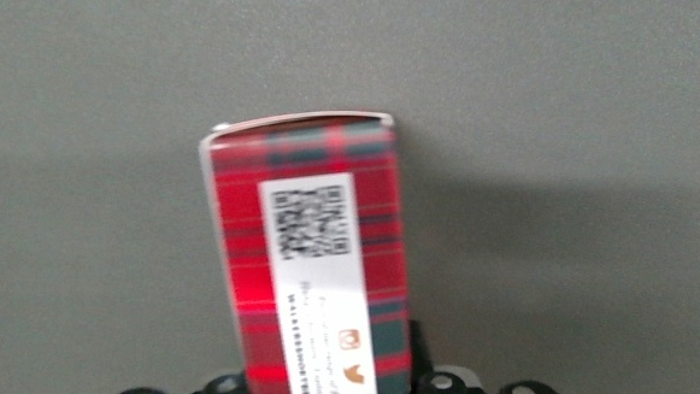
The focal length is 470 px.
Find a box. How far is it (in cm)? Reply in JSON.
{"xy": [304, 186], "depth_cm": 10.0}
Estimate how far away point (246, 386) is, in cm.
11.7
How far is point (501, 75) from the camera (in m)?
0.188
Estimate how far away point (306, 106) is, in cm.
19.5
